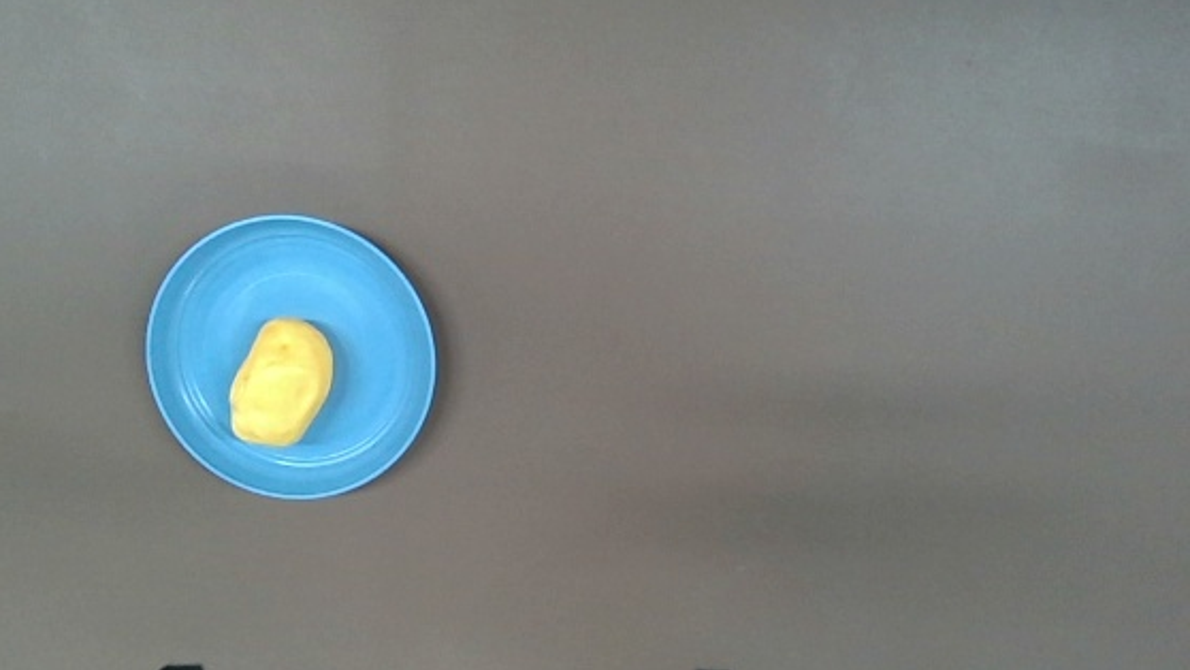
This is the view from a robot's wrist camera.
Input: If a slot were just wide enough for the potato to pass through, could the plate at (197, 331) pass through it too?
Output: no
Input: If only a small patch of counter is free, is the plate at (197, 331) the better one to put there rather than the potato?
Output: no
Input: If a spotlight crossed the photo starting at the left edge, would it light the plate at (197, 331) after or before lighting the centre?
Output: before
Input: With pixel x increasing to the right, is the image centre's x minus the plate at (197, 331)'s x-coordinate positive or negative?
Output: positive
